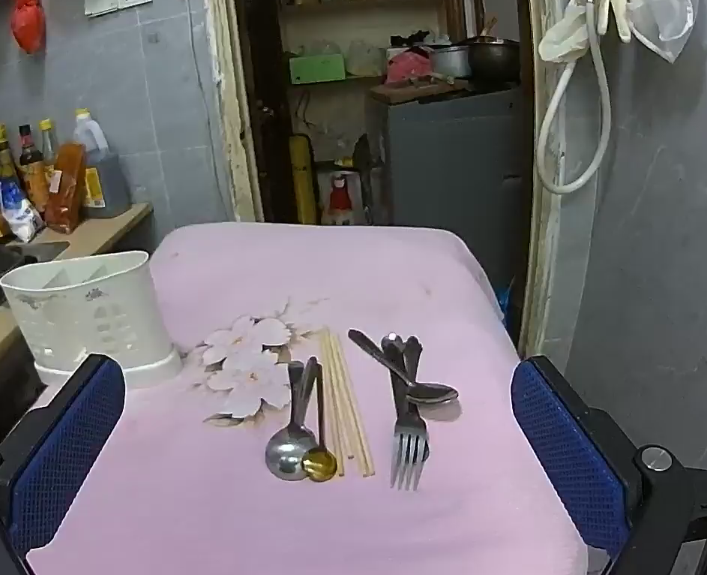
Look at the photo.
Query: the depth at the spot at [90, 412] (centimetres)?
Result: approximately 8.6 centimetres
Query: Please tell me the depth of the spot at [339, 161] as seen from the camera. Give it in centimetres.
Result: approximately 213.2 centimetres
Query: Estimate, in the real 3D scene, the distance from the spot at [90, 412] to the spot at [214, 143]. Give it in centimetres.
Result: approximately 96.5 centimetres
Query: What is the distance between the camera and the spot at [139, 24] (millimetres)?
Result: approximately 805 millimetres
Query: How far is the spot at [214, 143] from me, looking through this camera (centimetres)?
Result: approximately 95.2 centimetres
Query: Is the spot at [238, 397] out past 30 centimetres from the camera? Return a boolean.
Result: true
